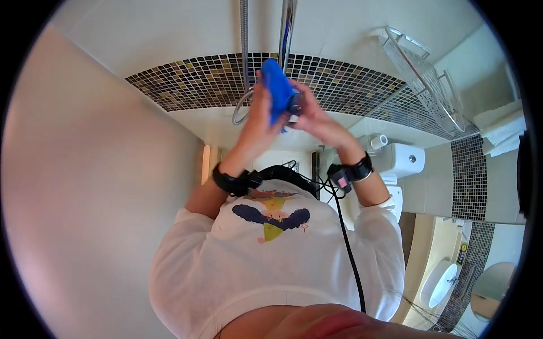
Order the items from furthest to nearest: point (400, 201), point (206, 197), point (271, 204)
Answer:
point (400, 201)
point (206, 197)
point (271, 204)

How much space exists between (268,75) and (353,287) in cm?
35.5

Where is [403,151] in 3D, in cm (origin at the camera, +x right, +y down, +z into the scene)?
(79.2, -14.2, 76.8)

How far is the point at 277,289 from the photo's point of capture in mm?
155

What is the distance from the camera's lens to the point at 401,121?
610 millimetres

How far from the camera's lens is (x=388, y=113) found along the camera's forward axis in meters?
0.575

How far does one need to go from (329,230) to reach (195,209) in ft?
0.888

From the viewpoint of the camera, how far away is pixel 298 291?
0.153 metres

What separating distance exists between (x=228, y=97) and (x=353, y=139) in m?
0.463

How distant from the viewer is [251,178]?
34.6cm

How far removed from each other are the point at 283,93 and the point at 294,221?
0.693ft

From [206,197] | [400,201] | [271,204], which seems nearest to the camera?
[271,204]

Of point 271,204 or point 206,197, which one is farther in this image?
point 206,197

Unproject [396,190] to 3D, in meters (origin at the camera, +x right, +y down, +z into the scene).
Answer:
(0.914, 0.101, 0.972)

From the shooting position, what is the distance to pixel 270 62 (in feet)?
0.891

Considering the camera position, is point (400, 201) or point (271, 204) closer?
point (271, 204)

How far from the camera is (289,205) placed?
29.4 cm

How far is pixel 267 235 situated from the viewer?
9.59 inches

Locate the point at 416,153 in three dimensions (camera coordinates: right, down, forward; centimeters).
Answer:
(91.4, -13.4, 75.4)

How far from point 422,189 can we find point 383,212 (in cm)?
111.3

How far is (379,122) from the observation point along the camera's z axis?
80.5 cm

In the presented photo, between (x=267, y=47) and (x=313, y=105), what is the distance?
0.208 m
